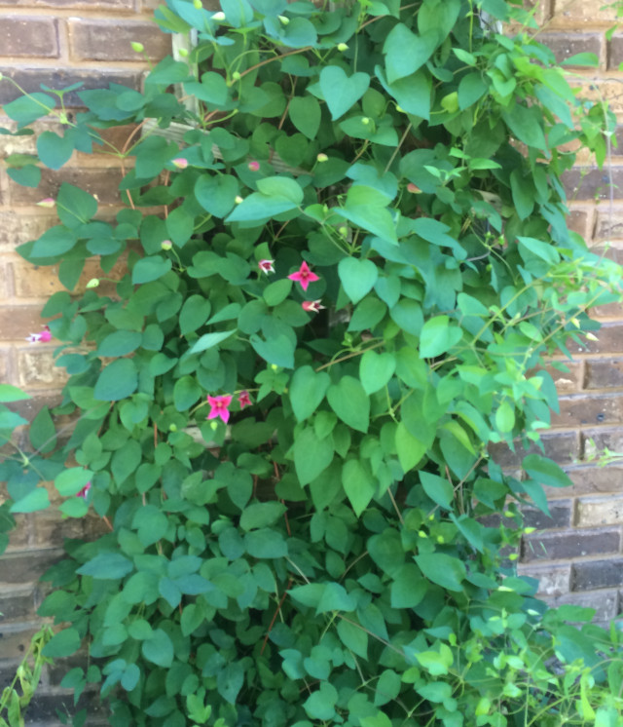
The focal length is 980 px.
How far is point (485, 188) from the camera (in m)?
1.838
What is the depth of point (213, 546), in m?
1.770
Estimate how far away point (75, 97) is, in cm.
172.7
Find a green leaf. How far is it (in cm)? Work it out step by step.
Location: (311, 455)
Edges: (308, 483), (312, 428)
Apparent span = sqrt((312 - 308)^2 + (483 - 428)^2) = 55 px
True span ≈ 9.4 cm
Distance = focal length * true span / apparent span = 980 * 9.4 / 55 = 167.5 cm
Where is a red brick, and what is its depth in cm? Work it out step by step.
Location: (75, 177)
Edges: (10, 191), (120, 179)
Apparent span = sqrt((120 - 10)^2 + (191 - 179)^2) = 111 px
True span ≈ 20.1 cm
Distance = focal length * true span / apparent span = 980 * 20.1 / 111 = 177.5 cm
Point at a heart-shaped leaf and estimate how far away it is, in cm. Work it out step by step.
Location: (342, 89)
Edges: (329, 110), (353, 73)
Apparent span = sqrt((353 - 329)^2 + (110 - 73)^2) = 44 px
True span ≈ 7.1 cm
Distance = focal length * true span / apparent span = 980 * 7.1 / 44 = 158.1 cm
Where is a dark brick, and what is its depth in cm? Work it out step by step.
Location: (115, 40)
Edges: (69, 37), (170, 42)
Apparent span = sqrt((170 - 69)^2 + (42 - 37)^2) = 101 px
True span ≈ 17.9 cm
Distance = focal length * true span / apparent span = 980 * 17.9 / 101 = 173.7 cm
